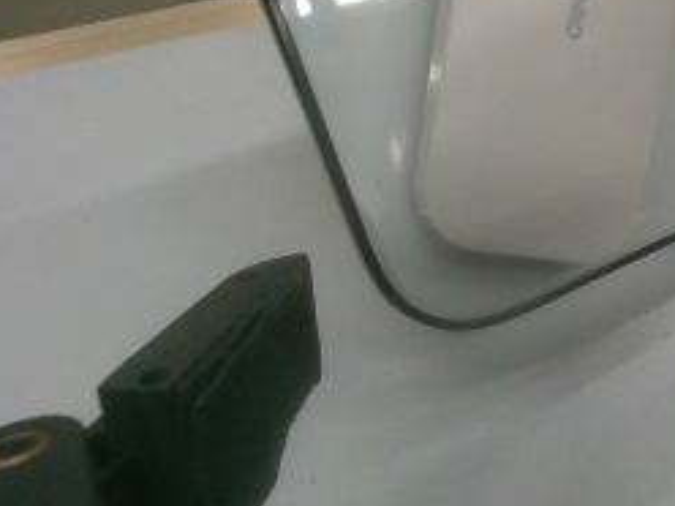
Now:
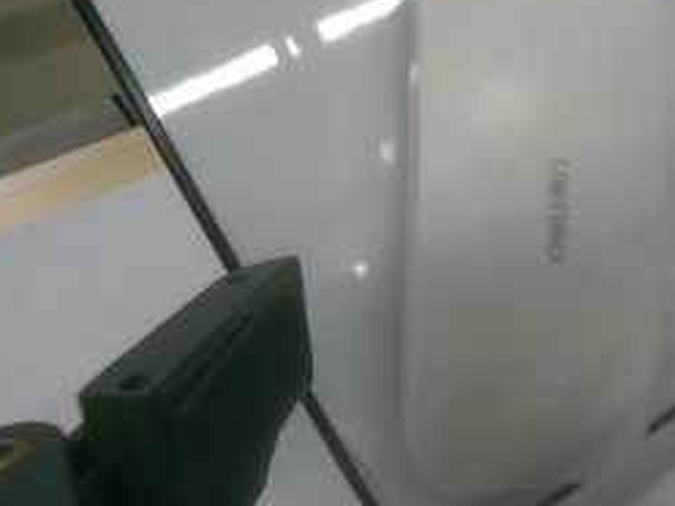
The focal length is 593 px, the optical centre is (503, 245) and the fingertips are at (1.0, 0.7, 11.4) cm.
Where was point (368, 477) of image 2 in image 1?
[378, 245]
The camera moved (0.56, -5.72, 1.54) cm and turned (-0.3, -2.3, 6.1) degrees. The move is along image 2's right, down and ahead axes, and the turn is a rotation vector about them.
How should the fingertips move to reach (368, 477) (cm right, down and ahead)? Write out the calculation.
Match in image 1: (378, 245)
Lens distortion: small
Without the rotation = (378, 245) rotated by (0.3, 2.3, -6.1) degrees = (403, 254)
Disparity in y = 254 - 477 = -223 px
Pixels from centre = 254 - 245 = 9 px
Depth = (focal length * move down - pixels from centre * move ahead) / disparity = (593 * (-5.72) - 9 * 1.54) / (-223) = (-3391.96 - 13.86) / (-223) = -3405.82 / (-223) = 15.3 cm
Right of the camera = (x - centre x) * depth / focal length = (368 - 503) * 15.3 / 593 = -3.5 cm
Down from the camera = (y - centre y) * depth / focal length = (477 - 245) * 15.3 / 593 = 6.0 cm
From the fingertips = (right, down, depth) - fingertips = (-3.5, 6.0, 15.3) - (1.0, 0.7, 11.4) = (-4.5, 5.3, 3.9) cm
Between the fingers? no
